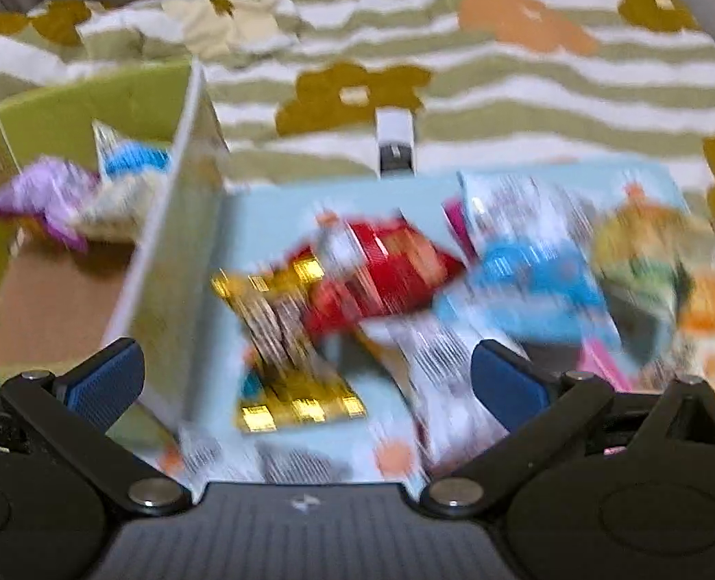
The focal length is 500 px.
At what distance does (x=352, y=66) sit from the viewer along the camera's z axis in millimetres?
871

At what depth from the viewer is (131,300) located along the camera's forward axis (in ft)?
0.86

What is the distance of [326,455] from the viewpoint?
32.9cm

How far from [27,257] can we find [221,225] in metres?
0.22

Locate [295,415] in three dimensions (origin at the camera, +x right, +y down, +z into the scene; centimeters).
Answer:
(-4.0, 8.5, 33.4)

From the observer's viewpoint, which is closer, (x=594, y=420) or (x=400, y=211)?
(x=594, y=420)

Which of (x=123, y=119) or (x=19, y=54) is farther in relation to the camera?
(x=19, y=54)

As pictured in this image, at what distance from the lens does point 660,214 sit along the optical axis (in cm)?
31.2

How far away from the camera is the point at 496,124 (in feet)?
2.28

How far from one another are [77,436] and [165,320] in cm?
25.6

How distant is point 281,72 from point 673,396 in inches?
37.23

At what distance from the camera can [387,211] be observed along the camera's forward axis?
1.428 ft

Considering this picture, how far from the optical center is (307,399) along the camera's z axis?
33.2 centimetres

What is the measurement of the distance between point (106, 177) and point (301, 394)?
257 mm

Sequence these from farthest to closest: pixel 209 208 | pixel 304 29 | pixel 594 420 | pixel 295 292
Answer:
pixel 304 29 > pixel 209 208 > pixel 295 292 > pixel 594 420

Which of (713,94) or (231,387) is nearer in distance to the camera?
(231,387)

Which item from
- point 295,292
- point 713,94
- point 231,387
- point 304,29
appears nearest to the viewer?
point 295,292

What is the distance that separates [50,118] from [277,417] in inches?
14.78

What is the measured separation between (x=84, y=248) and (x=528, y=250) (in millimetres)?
343

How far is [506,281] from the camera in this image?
0.941 ft

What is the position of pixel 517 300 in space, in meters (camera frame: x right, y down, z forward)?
(0.093, 0.008, 0.290)

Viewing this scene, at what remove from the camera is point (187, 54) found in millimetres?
948

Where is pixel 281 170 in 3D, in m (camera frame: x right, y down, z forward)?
(-0.109, -0.172, 0.715)
